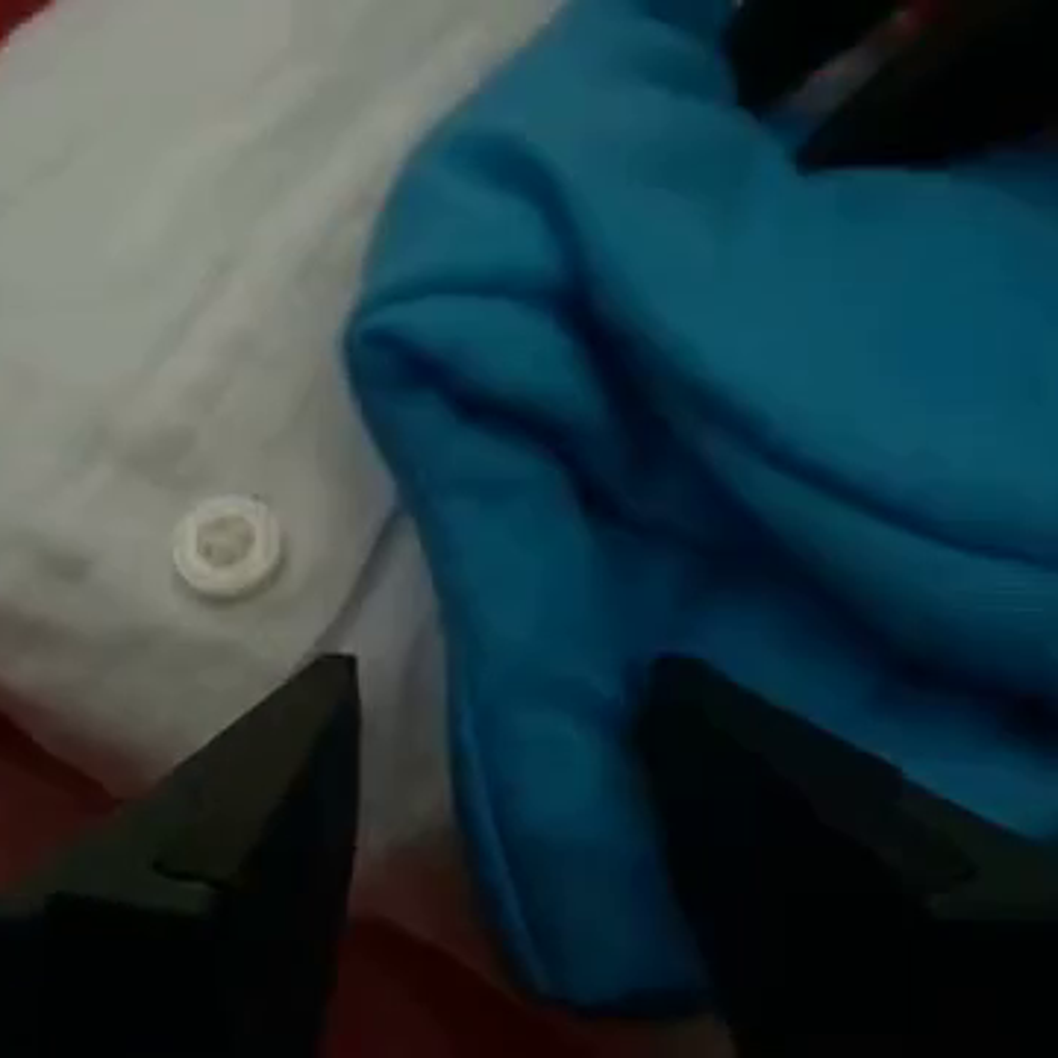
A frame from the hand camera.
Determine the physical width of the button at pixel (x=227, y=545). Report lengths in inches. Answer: Close to 0.5 inches.
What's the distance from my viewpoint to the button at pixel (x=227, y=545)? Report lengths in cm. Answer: Looks like 11.7 centimeters.
